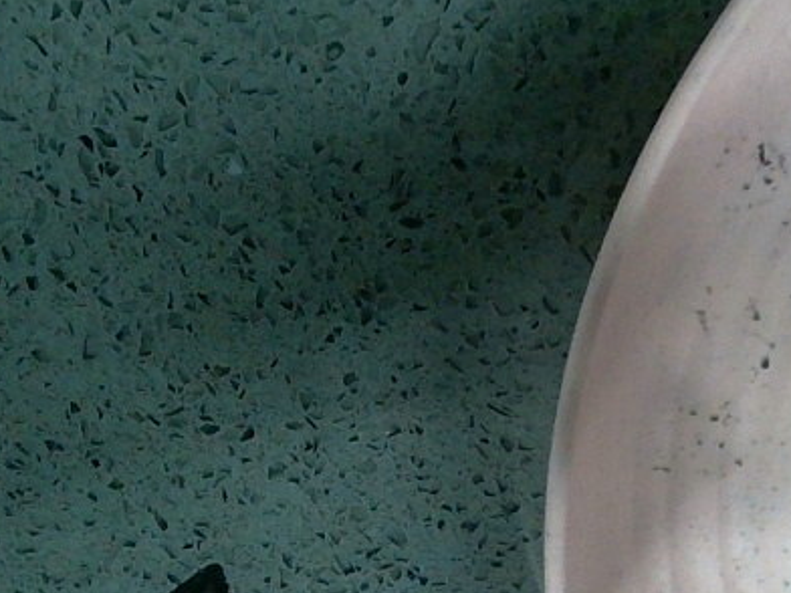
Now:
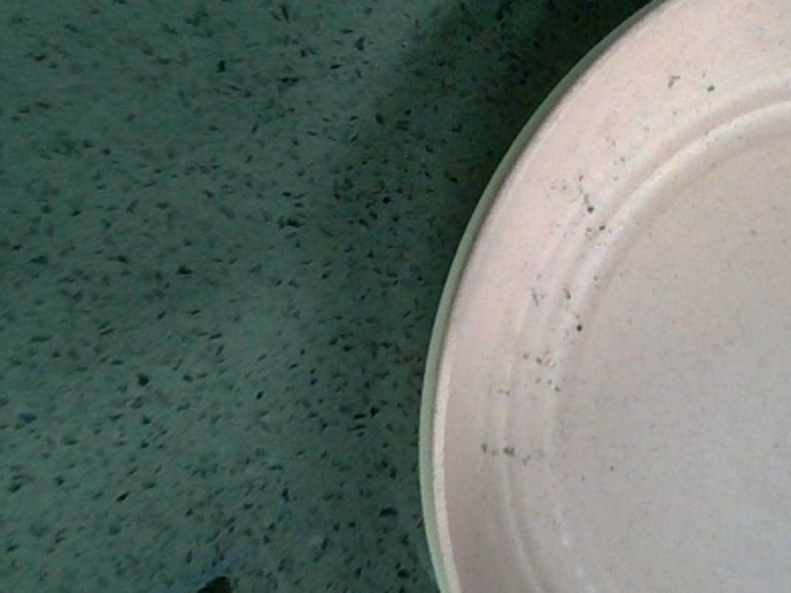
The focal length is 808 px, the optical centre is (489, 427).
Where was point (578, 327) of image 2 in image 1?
moved
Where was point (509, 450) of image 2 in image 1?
moved
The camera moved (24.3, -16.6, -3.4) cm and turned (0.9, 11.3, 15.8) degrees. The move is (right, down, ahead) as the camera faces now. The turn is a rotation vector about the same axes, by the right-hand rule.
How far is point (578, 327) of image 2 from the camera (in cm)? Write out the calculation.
In image 1: it moved, so can't triangulate
Estimated depth ≈ 19.5 cm
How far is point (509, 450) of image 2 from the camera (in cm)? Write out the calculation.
In image 1: it moved, so can't triangulate
Estimated depth ≈ 19.2 cm
